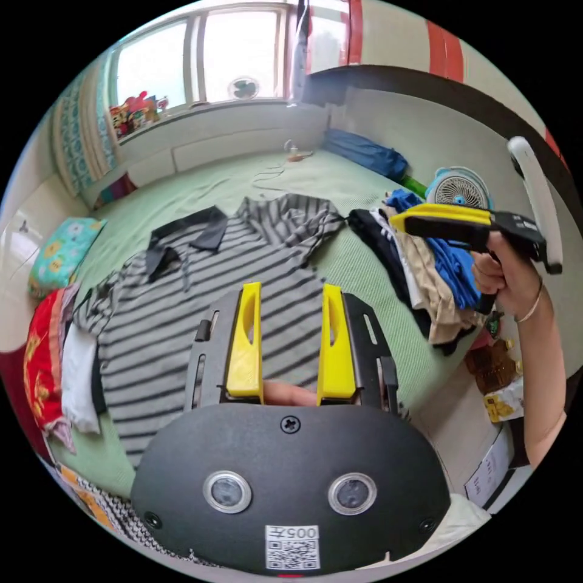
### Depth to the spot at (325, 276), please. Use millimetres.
Approx. 417 millimetres

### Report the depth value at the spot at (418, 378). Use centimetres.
Approx. 29.1 centimetres

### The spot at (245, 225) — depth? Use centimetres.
Approx. 51.3 centimetres

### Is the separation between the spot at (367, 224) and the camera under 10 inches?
No

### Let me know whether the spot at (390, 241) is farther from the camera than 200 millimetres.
Yes

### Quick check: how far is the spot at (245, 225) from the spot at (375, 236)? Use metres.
Approx. 0.401 metres

